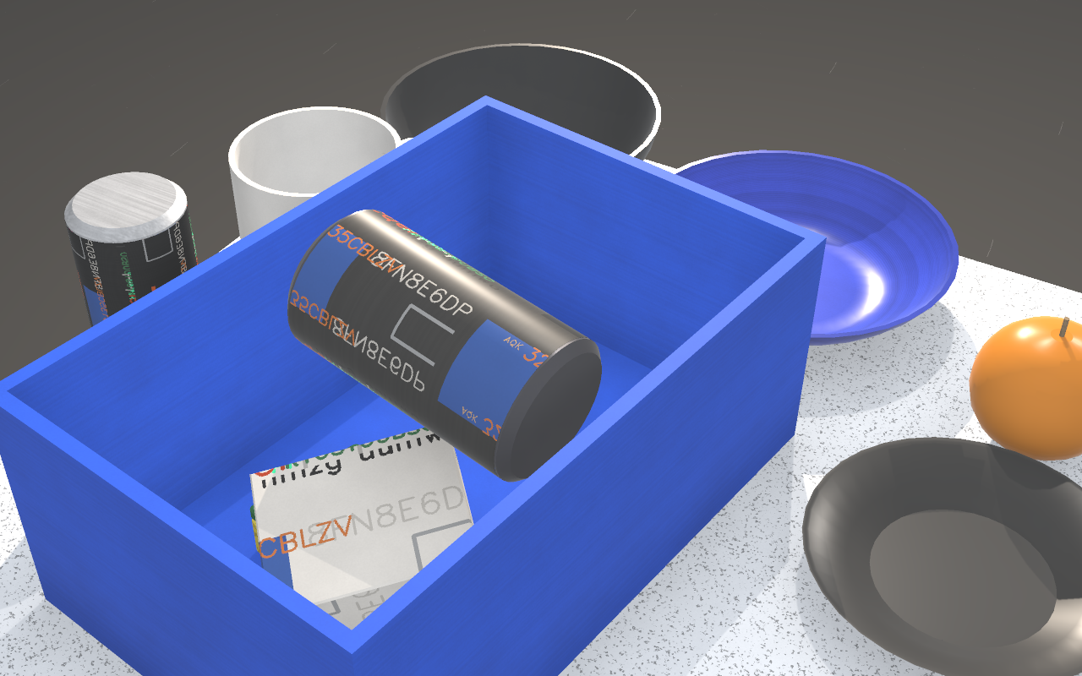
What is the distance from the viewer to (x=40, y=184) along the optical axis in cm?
217.1

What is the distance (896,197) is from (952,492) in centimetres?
22.1

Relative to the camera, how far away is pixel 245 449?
2.249 ft

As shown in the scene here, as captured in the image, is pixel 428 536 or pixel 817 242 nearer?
pixel 428 536

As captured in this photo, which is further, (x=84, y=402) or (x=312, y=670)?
(x=84, y=402)

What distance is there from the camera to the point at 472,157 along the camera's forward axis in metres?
0.737

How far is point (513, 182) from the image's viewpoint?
74.5 cm

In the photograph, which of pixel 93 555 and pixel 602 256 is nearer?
pixel 93 555

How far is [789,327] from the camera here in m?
0.648

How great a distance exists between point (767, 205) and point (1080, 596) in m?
0.315

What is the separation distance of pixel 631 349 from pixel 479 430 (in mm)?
215

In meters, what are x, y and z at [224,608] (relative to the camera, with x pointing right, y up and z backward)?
(-0.111, -0.095, -0.504)

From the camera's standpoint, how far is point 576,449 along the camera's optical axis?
0.530m

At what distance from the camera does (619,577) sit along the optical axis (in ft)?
1.994

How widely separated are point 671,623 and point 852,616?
7.7 cm

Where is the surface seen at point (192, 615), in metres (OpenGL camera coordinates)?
(-0.128, -0.102, -0.527)

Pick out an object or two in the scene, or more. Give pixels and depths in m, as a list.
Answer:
- can (444,343): 0.556 m

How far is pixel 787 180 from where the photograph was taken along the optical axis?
33.71 inches
